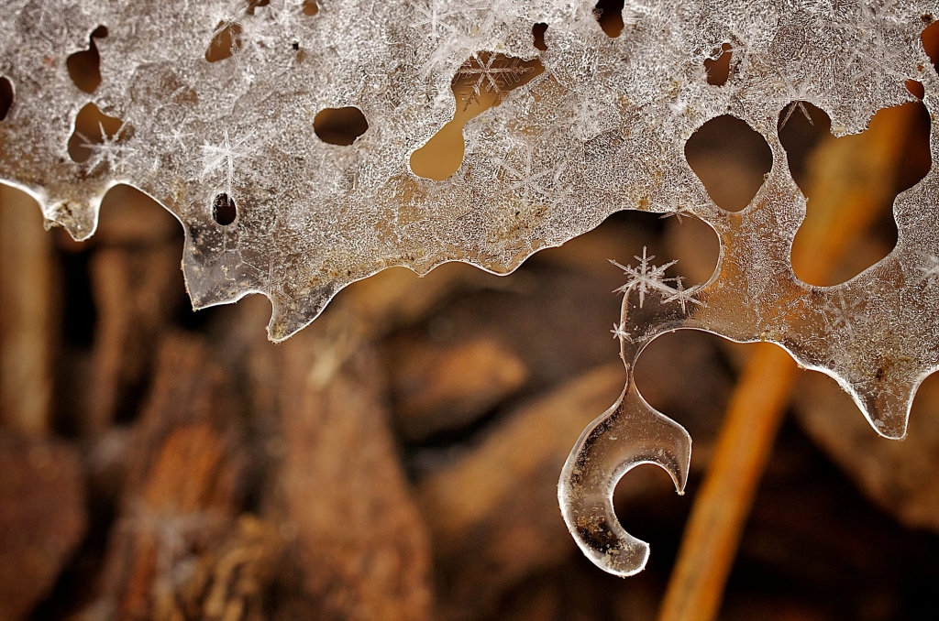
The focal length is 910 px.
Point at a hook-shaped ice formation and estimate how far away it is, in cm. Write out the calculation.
Location: (604, 471)
Endpoints: (590, 557), (644, 399)
Size in pixels = √((644 - 590)² + (557 - 399)²) = 167 px
Actual size ≈ 1.5 cm
Depth = focal length × actual size / size in pixels = 910 × 1.5 / 167 = 8.2 cm
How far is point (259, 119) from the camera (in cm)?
8.4
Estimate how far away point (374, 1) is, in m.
0.082
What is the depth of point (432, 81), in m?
0.083
